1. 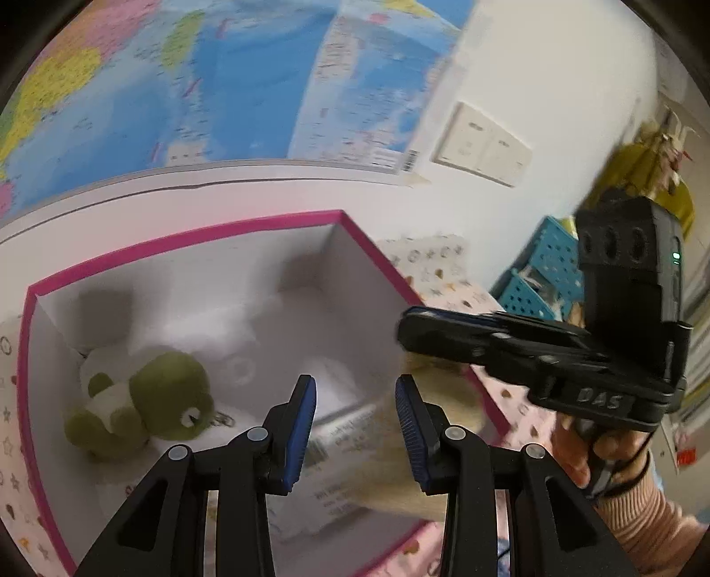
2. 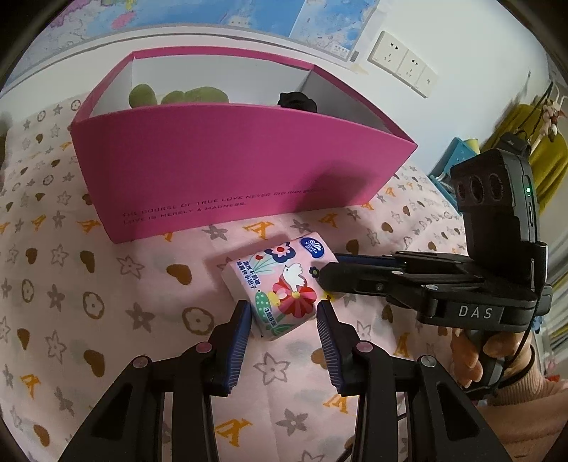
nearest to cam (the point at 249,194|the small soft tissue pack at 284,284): the small soft tissue pack at 284,284
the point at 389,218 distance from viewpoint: 0.265 m
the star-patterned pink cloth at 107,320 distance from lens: 0.102 m
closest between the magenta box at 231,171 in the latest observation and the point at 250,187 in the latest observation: the magenta box at 231,171 in the latest observation
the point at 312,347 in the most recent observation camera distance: 0.141 m
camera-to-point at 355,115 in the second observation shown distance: 0.243 m
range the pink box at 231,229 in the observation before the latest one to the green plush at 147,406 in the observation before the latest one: 0.142 m
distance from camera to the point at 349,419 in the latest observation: 0.116 m
